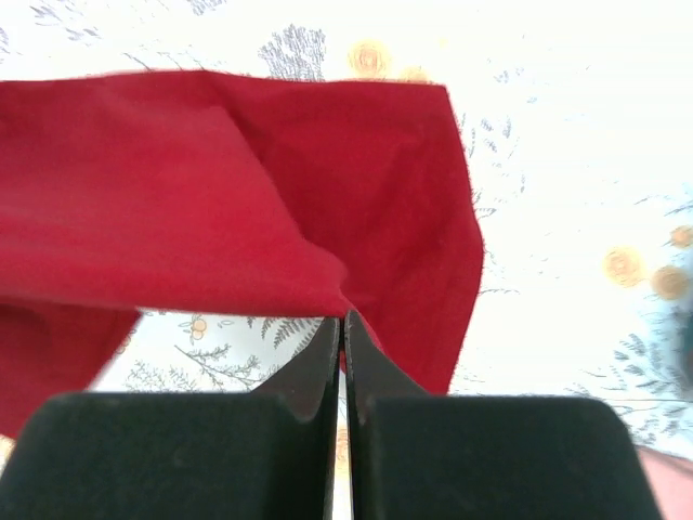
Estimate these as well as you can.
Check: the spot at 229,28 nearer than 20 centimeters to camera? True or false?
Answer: False
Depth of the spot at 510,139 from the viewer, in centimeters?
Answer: 34.0 centimeters
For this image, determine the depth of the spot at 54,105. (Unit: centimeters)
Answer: 31.2 centimeters
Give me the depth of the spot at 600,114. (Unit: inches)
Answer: 13.4 inches
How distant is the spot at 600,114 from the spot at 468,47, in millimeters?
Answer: 120 millimeters
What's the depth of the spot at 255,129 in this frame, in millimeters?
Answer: 320 millimeters
